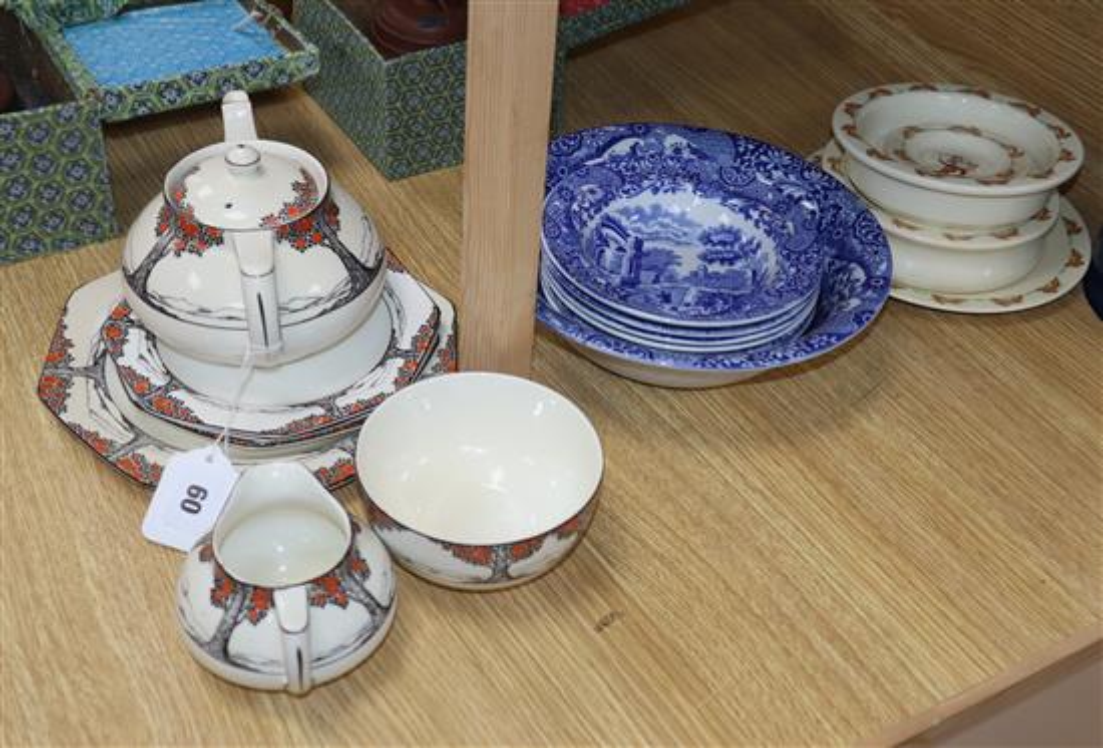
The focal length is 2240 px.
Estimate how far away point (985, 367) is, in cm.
137.8
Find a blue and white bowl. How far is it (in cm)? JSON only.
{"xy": [755, 177], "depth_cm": 140.6}
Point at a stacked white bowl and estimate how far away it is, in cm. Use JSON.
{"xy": [955, 179], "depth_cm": 138.8}
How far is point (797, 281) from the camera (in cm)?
132.3
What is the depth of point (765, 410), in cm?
133.3
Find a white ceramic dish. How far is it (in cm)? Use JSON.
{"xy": [123, 434], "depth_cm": 124.4}
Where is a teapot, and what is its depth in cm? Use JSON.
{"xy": [251, 253], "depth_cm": 118.0}
